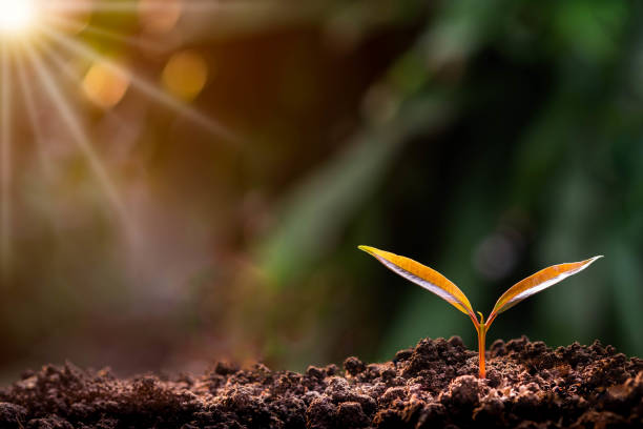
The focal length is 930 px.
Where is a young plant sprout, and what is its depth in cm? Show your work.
Position in the image: (462, 301)
Edges: (359, 248), (601, 257)
Apparent size = sqrt((601 - 359)**2 + (257 - 248)**2) = 242 px
Physical size ~ 8.1 cm
Depth = focal length * physical size / apparent size = 930 * 8.1 / 242 = 31.1 cm
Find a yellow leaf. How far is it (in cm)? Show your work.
Position in the image: (423, 278)
Edges: (359, 246), (475, 317)
Apparent size = sqrt((475 - 359)**2 + (317 - 246)**2) = 136 px
Physical size ~ 4.5 cm
Depth = focal length * physical size / apparent size = 930 * 4.5 / 136 = 30.8 cm
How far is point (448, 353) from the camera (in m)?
0.365
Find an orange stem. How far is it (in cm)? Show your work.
Position in the image: (481, 343)
Edges: (481, 313), (481, 378)
Apparent size = 378 - 313 = 65 px
Physical size ~ 2.1 cm
Depth = focal length * physical size / apparent size = 930 * 2.1 / 65 = 30.0 cm
